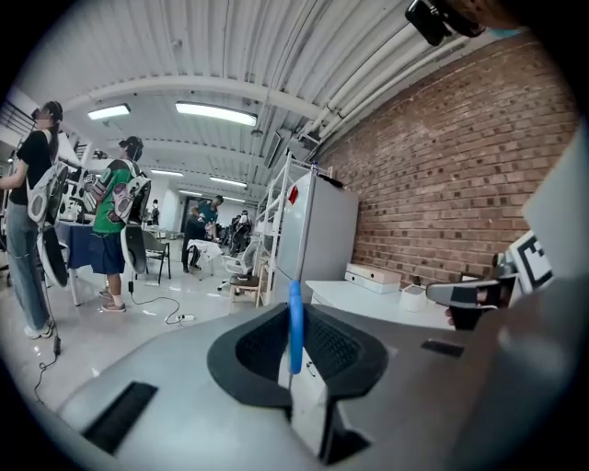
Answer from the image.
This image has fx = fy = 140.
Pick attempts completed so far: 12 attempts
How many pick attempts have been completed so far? 12 attempts have been completed so far.
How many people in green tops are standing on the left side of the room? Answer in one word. One
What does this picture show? It is a fisheye view from a gripper in a bright workshop-like room, with people standing on the left and a brick wall on the right.
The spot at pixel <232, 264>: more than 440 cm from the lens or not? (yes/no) No
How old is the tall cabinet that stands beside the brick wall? I can't tell its age from the photo.
